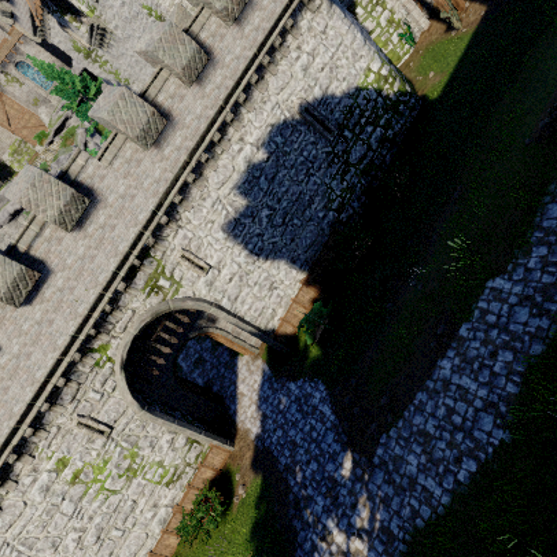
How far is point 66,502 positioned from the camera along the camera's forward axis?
17.3 meters

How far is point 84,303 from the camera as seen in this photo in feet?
53.3

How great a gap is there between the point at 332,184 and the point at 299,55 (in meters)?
5.82

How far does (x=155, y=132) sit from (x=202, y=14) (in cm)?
506

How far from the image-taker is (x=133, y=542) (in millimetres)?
18594

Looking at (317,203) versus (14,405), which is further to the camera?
(317,203)

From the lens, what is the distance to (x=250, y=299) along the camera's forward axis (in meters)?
19.6

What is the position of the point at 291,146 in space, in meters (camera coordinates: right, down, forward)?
(0.62, -5.95, 19.64)

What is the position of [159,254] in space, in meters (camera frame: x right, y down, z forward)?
(-4.67, -0.97, 17.68)

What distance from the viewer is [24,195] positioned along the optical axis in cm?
1463

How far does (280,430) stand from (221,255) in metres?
7.59

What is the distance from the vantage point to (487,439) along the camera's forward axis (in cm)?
1042

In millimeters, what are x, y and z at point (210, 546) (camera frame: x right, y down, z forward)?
(-2645, 10594, 17616)

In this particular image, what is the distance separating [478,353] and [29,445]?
15.8 metres

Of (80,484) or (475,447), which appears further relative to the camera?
(80,484)

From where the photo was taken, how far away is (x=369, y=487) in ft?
42.9

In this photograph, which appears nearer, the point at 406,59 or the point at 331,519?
the point at 331,519

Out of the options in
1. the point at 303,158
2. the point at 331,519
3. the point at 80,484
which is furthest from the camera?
the point at 303,158

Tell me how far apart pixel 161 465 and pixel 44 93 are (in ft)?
155

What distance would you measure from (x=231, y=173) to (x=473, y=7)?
1708 cm

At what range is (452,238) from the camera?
14.6 metres

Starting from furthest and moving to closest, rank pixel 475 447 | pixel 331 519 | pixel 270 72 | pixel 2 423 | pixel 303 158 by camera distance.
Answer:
pixel 303 158 → pixel 270 72 → pixel 2 423 → pixel 331 519 → pixel 475 447

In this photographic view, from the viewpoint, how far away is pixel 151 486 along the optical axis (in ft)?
61.2
